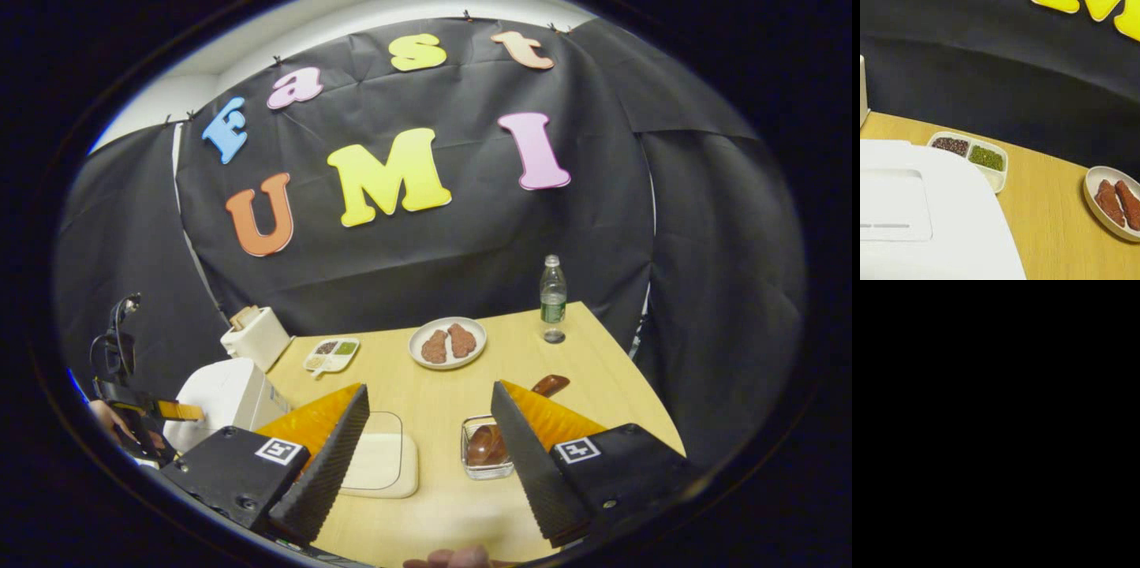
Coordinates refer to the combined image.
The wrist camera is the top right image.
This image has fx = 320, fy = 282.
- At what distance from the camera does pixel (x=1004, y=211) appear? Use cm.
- 47.9 centimeters
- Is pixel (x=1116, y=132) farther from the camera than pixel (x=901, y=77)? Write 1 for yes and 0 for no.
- 1
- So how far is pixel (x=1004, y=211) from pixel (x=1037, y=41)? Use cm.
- 42.3 centimeters
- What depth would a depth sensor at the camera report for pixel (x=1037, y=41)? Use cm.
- 65.9 centimeters
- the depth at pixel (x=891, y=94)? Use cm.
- 68.3 centimeters
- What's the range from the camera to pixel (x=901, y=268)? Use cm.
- 16.0 centimeters
